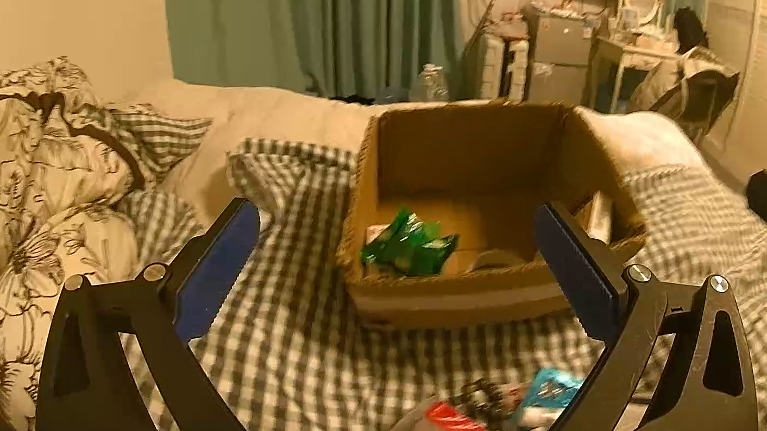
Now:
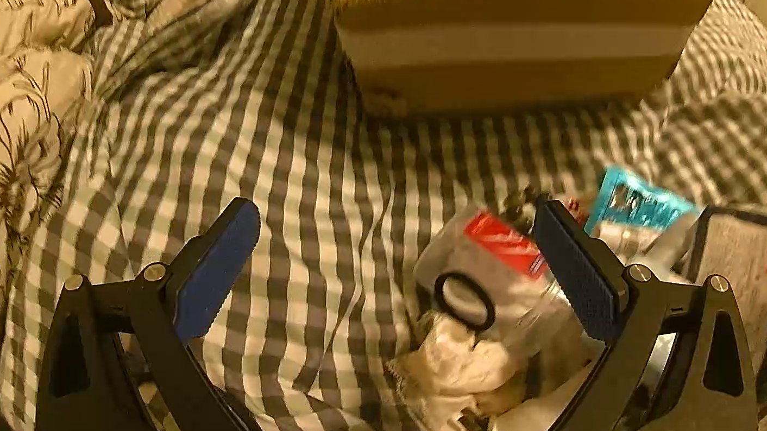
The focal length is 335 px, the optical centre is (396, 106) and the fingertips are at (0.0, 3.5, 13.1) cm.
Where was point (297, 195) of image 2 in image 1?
[313, 383]
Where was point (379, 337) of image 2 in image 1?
out of view
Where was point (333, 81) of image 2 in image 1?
[337, 296]
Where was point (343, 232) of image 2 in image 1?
[342, 408]
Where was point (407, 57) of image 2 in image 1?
[395, 308]
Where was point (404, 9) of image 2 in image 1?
[395, 289]
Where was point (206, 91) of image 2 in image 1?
[242, 296]
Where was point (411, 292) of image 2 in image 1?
out of view
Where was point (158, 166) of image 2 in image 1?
[215, 355]
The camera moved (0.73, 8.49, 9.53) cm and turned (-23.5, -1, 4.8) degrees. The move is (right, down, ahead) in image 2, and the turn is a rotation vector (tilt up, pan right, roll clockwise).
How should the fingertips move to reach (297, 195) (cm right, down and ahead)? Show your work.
In image 1: (313, 383)
Lens distortion: too large to triangulate
Depth ≈ 18.2 cm
Right of the camera ≈ -5.7 cm
Down from the camera ≈ 5.1 cm
Offset = (right, down, depth) - fingertips = (-5.7, 5.1, 18.2) - (0.0, 3.5, 13.1) = (-5.7, 1.6, 5.1) cm
Would closing now pinch that exact spot? no
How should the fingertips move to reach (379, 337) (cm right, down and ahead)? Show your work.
In image 1: out of view, so can't triangulate
Depth ≈ 14.6 cm
Right of the camera ≈ -0.9 cm
Down from the camera ≈ 12.2 cm
Offset = (right, down, depth) - fingertips = (-0.9, 12.2, 14.6) - (0.0, 3.5, 13.1) = (-0.9, 8.7, 1.5) cm
Would closing now pinch that exact spot? no
